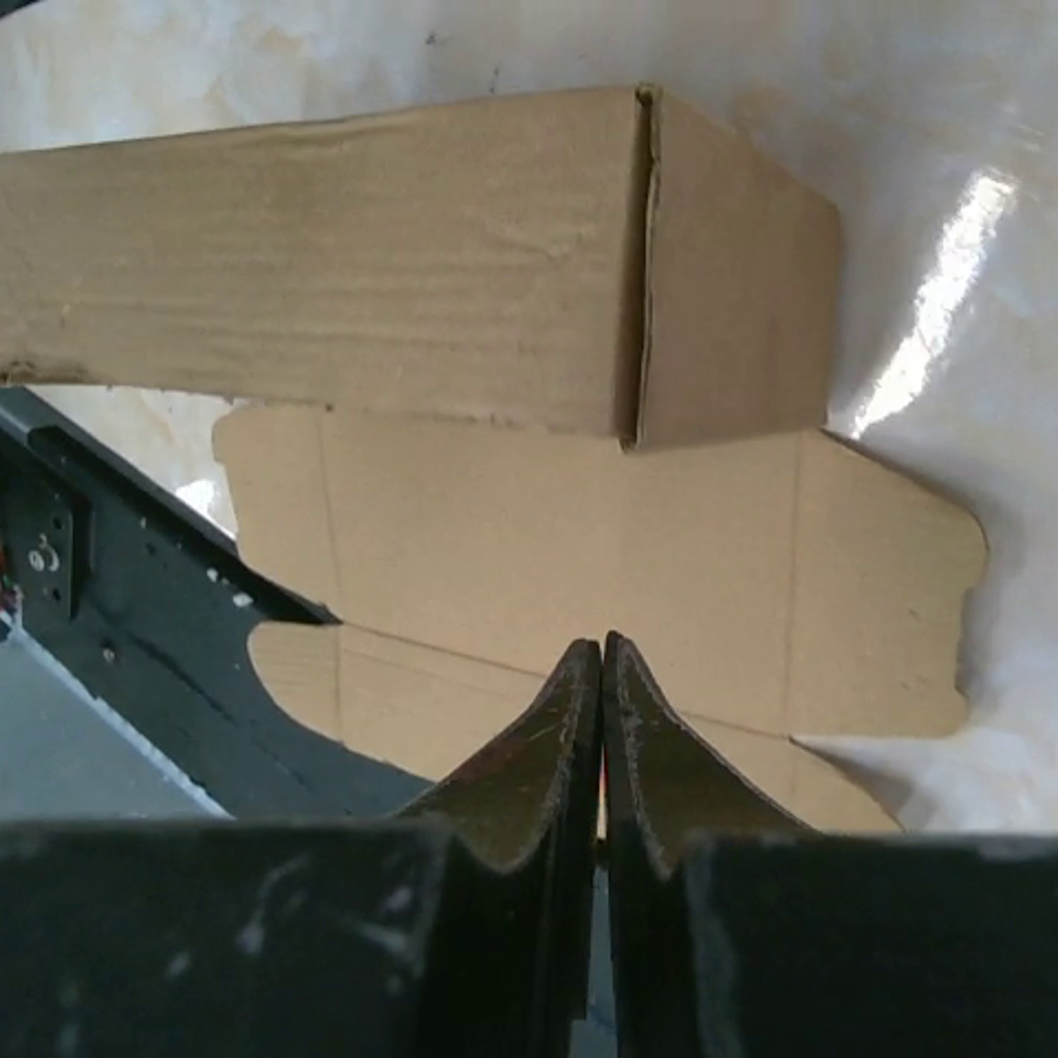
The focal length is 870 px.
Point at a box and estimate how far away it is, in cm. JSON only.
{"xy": [569, 263], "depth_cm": 12.6}
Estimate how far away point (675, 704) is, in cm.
25.4
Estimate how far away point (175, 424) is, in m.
0.339
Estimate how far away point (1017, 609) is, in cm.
20.1
